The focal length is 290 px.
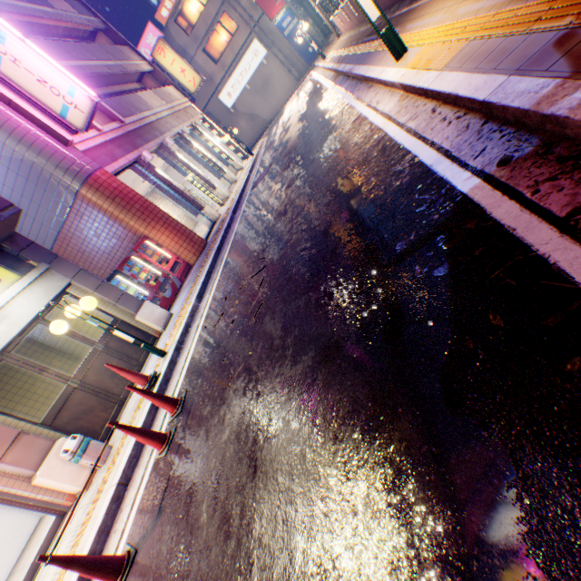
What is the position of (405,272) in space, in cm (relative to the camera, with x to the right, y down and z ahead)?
(93, -14, 235)

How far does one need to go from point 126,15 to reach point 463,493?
226 ft

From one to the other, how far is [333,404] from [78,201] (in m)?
12.0

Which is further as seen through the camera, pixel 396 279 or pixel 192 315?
pixel 192 315

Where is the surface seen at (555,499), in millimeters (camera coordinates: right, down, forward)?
(973, 770, 1068)

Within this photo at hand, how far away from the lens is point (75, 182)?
9.96 meters

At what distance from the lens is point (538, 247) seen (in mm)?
1630

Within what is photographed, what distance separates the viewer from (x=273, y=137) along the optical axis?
18875mm

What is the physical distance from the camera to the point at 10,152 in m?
9.31

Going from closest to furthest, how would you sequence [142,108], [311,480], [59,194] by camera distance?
[311,480] < [59,194] < [142,108]

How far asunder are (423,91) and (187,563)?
18.3 feet

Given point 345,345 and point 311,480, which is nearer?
point 311,480

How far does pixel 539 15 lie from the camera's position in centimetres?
251

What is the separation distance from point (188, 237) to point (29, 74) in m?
6.92

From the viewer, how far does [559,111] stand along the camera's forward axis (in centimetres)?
177

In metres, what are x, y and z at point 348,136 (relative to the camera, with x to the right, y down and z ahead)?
(1.15, -3.06, 5.77)

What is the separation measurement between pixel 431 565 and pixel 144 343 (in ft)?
20.6

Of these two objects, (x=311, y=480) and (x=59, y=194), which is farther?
(x=59, y=194)

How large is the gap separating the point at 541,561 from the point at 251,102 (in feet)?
116

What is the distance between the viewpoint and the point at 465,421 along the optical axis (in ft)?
4.70

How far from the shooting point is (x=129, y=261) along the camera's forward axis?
32.9 ft

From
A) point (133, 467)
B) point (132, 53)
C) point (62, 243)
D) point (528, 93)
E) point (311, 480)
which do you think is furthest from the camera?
point (132, 53)

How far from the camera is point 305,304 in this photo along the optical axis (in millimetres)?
3330
